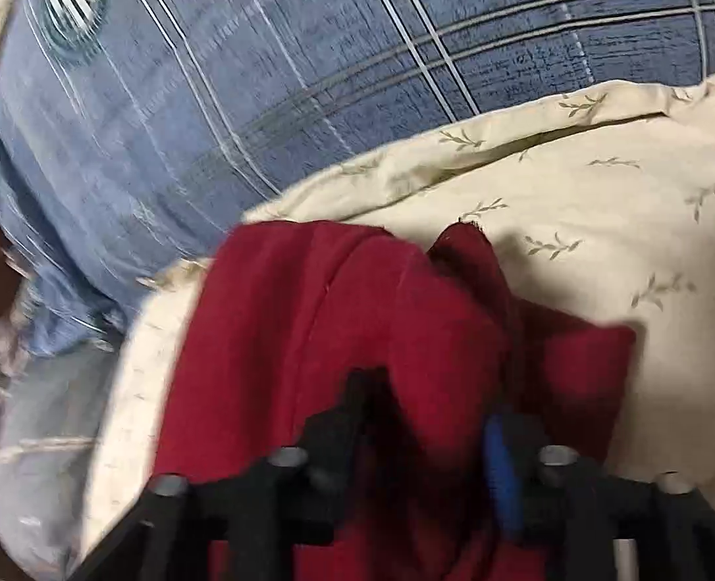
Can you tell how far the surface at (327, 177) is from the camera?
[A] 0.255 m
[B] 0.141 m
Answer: A
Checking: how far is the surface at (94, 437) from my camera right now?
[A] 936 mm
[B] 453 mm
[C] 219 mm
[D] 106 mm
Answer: B
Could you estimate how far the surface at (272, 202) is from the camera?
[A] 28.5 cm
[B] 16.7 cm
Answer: A
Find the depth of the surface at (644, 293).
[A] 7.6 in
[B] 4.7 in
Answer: B
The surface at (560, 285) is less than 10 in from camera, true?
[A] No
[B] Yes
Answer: B
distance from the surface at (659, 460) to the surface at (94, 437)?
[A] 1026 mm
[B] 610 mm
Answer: B
